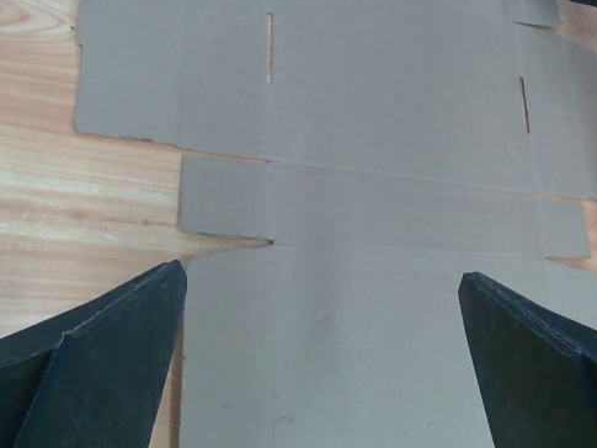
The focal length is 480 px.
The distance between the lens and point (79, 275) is 11.1in.
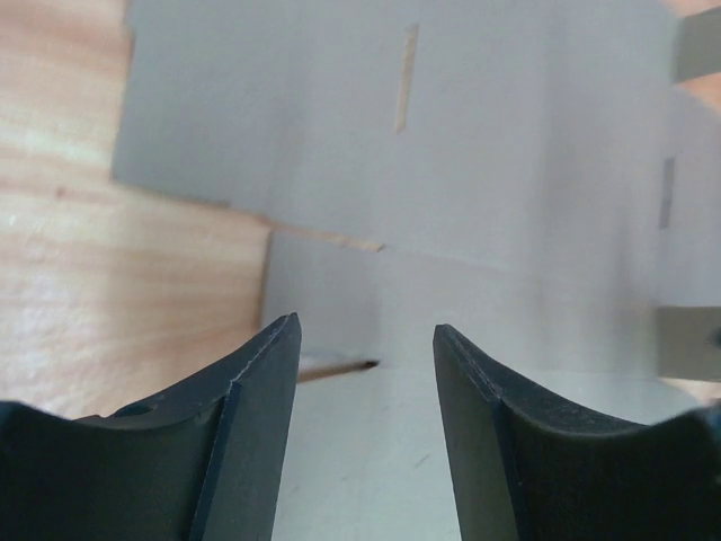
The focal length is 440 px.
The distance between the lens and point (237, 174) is 7.6in.
